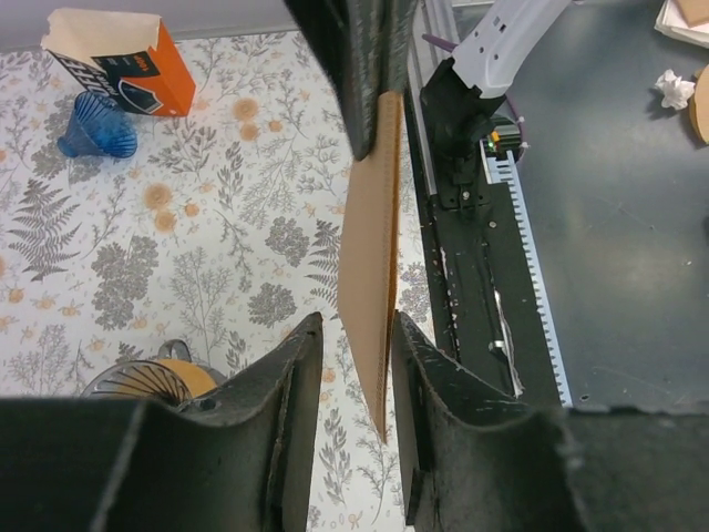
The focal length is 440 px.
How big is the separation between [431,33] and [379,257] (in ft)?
2.180

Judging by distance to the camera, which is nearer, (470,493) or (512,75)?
(470,493)

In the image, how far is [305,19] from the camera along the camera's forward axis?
153 mm

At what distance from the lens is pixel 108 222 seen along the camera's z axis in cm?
59.8

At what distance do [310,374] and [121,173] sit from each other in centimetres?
63.3

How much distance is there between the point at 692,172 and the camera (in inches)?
24.29

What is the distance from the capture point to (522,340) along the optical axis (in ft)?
1.802

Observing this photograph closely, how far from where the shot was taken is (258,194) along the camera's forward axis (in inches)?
24.03

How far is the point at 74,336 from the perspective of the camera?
55.4cm

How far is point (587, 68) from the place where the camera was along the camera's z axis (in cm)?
66.8

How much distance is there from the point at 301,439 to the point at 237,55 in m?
0.717

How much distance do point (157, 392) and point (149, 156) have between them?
1.202 ft

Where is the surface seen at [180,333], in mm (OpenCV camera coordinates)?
(-233, 85, 556)

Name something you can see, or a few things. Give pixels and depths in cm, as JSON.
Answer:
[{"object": "dripper", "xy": [144, 380], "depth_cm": 40.1}]

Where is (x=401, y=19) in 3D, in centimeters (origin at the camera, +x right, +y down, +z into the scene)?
(1.2, -7.1, 12.4)

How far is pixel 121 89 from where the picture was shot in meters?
0.585

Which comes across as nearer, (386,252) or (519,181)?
(386,252)

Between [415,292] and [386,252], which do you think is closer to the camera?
[386,252]
